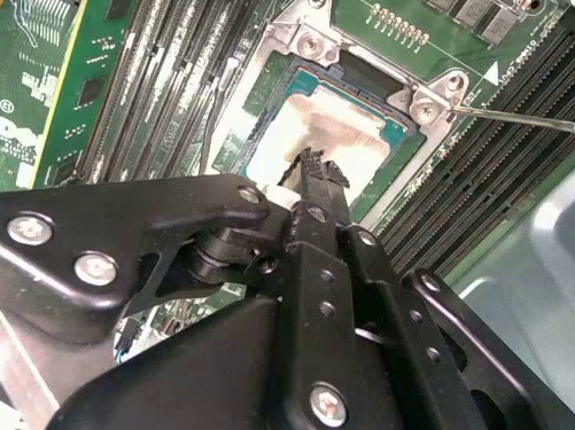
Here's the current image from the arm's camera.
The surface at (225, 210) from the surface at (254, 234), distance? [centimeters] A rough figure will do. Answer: 1 cm
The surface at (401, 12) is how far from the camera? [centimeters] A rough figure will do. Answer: About 15 cm.
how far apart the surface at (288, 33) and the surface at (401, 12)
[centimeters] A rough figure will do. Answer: It's about 4 cm.
